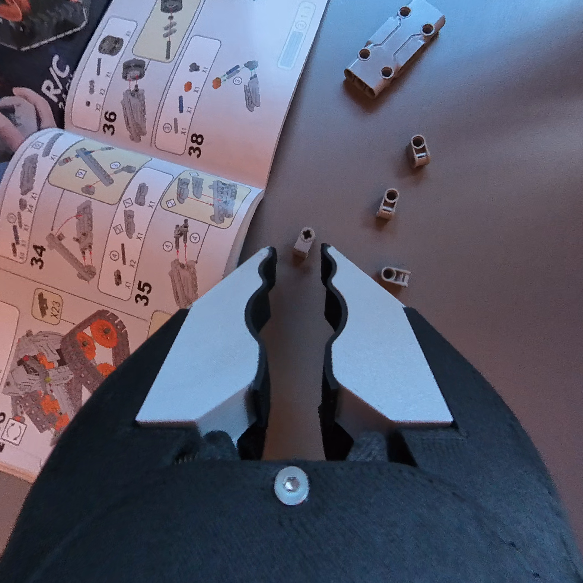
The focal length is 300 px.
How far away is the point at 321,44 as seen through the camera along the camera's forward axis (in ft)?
0.542

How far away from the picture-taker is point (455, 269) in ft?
0.507

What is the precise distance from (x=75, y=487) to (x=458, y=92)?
0.220m

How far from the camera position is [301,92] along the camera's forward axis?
16.5 cm

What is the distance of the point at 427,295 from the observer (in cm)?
15.5

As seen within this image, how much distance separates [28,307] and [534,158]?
0.283 m

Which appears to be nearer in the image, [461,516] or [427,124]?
[461,516]

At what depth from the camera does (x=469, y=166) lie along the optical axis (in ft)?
0.510

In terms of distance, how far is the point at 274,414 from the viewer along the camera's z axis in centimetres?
16.1

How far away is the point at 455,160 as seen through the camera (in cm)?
15.6

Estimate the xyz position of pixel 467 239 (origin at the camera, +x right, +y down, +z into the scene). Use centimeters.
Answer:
(9.3, -2.8, 15.4)

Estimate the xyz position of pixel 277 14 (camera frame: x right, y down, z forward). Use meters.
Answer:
(-0.008, -0.161, 0.166)

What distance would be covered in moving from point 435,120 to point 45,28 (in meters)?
0.205

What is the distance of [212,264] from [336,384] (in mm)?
96

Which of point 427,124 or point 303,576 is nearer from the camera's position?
point 303,576

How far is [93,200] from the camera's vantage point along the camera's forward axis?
0.497ft

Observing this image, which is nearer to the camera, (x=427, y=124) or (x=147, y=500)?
(x=147, y=500)

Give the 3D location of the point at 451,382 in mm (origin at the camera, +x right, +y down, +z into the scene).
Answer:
(38, 22, 71)

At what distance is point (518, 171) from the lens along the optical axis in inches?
6.02

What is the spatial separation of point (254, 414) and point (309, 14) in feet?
0.691

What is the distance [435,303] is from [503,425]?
10.0cm
